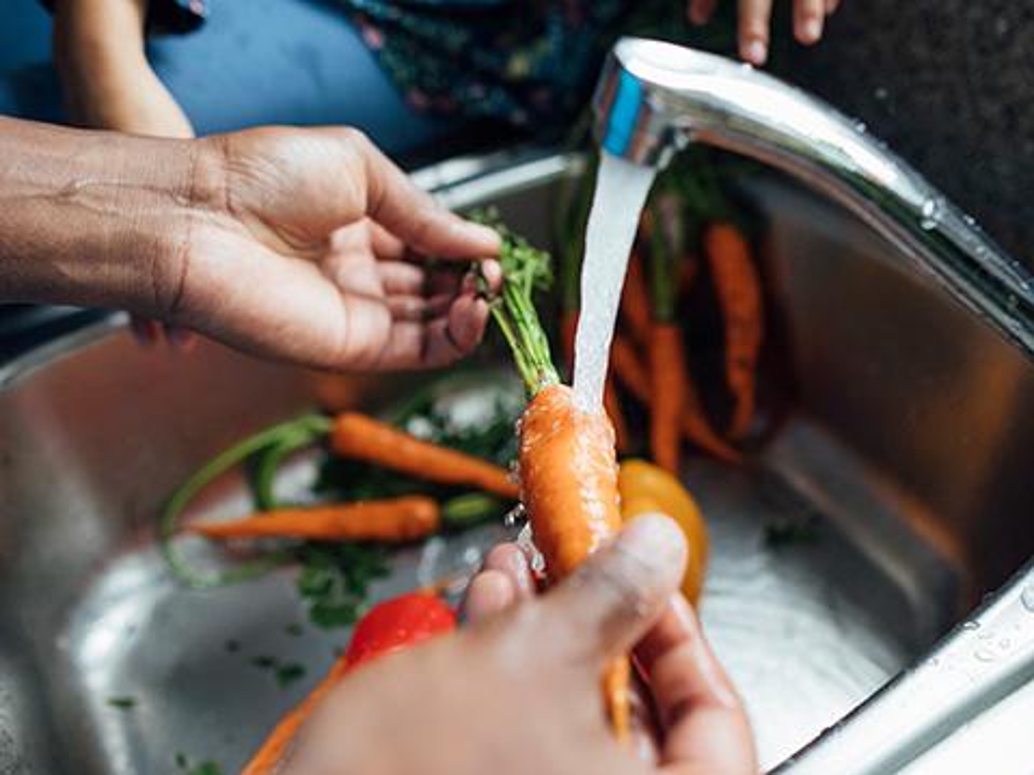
Could you tell me the width of the carrot in sink near (x=560, y=454) in m? Tell me briefly.
Answer:
Just about 0.035 m.
Depth reading at the yellow bell pepper near (x=670, y=504) in m? Tell me briefly.
Answer:
I'd estimate 0.730 m.
